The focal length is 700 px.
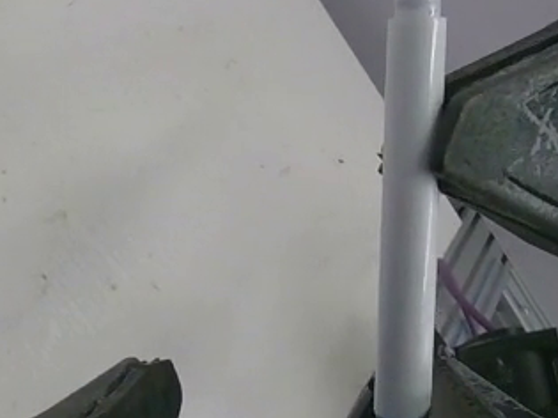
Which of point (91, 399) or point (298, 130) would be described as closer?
point (91, 399)

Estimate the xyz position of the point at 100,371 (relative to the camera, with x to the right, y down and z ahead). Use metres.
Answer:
(-0.100, 0.090, 0.381)

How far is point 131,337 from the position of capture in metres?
0.404

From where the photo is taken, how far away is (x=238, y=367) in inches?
17.71

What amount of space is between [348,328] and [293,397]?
0.297ft

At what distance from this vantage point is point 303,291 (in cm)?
52.4

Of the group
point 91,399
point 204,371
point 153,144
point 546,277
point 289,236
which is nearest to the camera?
point 91,399

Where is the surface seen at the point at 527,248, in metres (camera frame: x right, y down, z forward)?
(0.279, 0.045, 0.776)

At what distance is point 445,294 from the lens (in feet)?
2.177

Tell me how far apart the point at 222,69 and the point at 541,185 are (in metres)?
0.462

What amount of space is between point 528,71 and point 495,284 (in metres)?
0.671

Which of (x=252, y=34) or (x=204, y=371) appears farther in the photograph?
(x=252, y=34)

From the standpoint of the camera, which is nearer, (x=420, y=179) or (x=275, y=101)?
(x=420, y=179)

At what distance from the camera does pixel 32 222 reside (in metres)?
0.390

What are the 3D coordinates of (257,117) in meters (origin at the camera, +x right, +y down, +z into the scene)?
(-0.017, -0.071, 0.566)

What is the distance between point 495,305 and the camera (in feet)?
2.396

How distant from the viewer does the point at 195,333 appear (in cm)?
43.7

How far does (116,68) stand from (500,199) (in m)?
0.405

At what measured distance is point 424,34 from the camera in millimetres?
112

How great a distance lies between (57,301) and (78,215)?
2.27 inches

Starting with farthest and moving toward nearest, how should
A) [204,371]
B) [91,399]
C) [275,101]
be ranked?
[275,101], [204,371], [91,399]

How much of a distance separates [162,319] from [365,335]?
196mm

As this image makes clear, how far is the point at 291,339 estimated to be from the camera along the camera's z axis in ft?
1.623
